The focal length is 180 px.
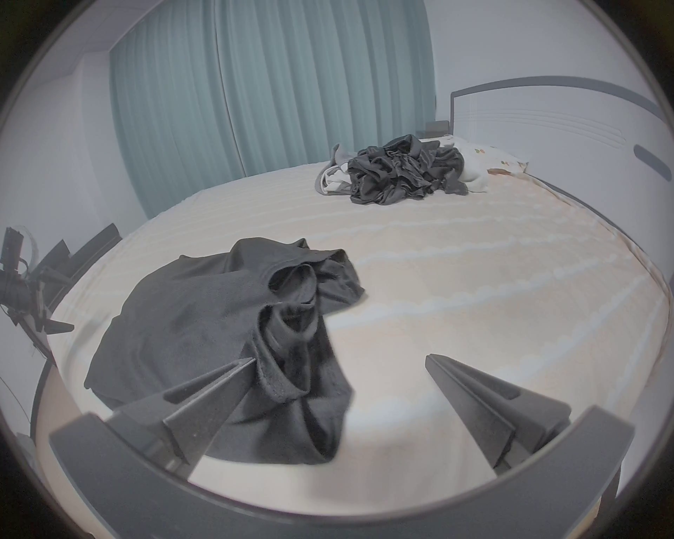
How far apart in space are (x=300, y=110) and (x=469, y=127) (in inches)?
47.12

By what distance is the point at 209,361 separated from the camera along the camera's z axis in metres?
0.108

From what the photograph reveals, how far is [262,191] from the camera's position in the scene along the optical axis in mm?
609

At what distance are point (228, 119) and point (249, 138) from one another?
0.262 metres

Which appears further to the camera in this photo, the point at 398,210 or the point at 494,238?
the point at 398,210

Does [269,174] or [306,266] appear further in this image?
[269,174]

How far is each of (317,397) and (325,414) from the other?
1.1 centimetres

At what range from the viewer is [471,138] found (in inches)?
29.96

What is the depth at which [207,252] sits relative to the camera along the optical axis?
286 mm

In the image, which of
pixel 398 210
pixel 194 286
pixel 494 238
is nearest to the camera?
pixel 194 286

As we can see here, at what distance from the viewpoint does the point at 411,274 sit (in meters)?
0.179

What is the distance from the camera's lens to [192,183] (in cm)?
141.2

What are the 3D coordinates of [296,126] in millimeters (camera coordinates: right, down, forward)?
(-318, -1142, 1196)

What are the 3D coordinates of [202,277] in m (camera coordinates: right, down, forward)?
(-0.147, 0.008, 0.170)

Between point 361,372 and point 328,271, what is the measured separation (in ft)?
0.316

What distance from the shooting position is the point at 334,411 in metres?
0.087

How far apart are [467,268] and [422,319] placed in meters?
0.092

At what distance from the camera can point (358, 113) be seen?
3.733 feet

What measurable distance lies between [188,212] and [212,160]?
1.121 m

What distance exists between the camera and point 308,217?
13.14 inches

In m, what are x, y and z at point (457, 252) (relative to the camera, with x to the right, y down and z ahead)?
(0.147, -0.022, 0.197)

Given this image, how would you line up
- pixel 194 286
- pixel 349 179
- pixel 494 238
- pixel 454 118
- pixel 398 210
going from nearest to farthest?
pixel 194 286, pixel 494 238, pixel 398 210, pixel 349 179, pixel 454 118

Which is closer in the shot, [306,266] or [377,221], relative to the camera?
[306,266]
